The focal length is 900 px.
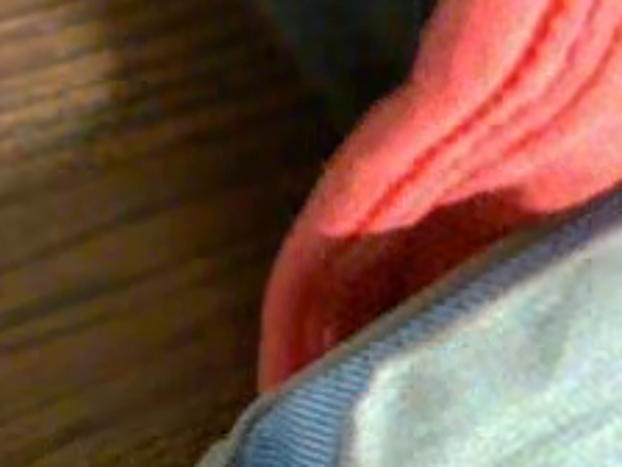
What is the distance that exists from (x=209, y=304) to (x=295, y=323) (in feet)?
0.047

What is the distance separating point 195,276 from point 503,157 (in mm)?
38

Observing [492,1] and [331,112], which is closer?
[492,1]

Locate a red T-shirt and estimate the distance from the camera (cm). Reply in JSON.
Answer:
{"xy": [603, 6], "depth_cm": 8.6}

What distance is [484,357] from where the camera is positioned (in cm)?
11.0

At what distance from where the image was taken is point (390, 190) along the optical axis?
9.1cm

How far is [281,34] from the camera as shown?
10.7 centimetres

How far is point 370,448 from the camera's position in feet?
0.336

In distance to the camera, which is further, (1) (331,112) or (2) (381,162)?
(1) (331,112)

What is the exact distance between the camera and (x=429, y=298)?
10.4cm

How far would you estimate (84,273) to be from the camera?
101 millimetres

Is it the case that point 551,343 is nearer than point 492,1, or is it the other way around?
point 492,1

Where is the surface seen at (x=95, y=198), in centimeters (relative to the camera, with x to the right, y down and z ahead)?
(-2.4, -0.4, 10.2)

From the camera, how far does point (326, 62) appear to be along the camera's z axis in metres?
0.104

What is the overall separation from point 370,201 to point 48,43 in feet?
0.131

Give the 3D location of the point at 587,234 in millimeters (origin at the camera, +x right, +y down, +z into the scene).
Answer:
(36, 0, 117)

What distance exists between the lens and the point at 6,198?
98mm

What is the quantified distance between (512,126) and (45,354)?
0.055 metres
